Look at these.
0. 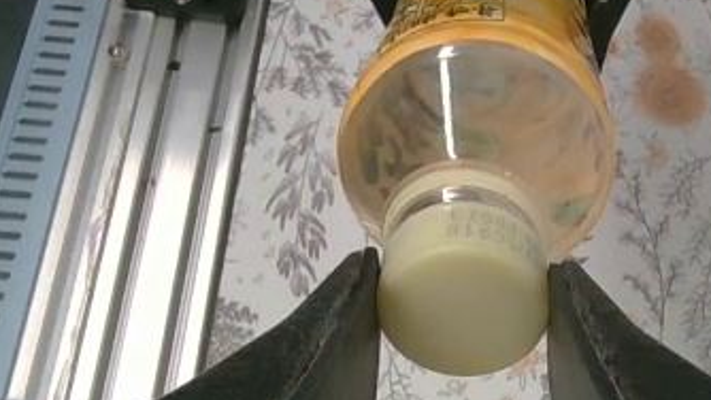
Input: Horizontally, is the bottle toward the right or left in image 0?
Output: right
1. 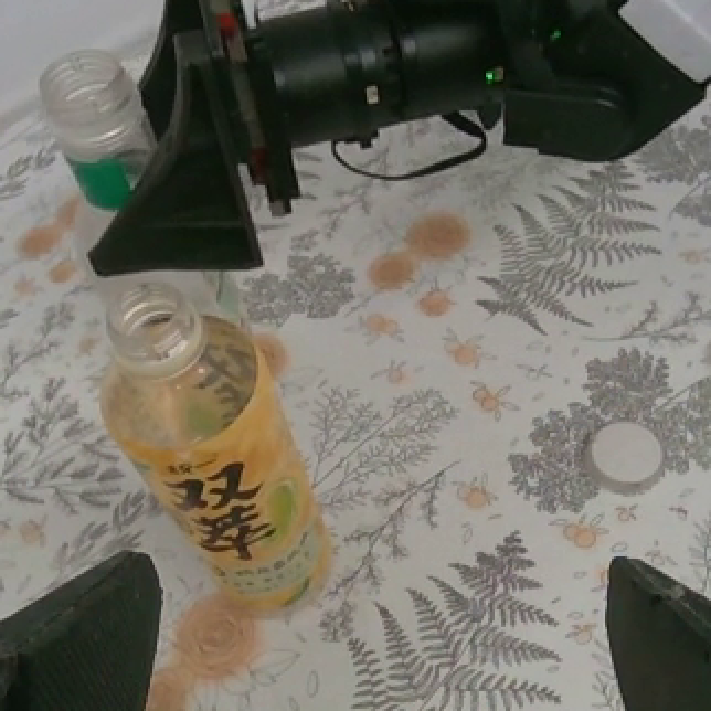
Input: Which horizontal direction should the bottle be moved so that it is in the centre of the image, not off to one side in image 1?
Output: right
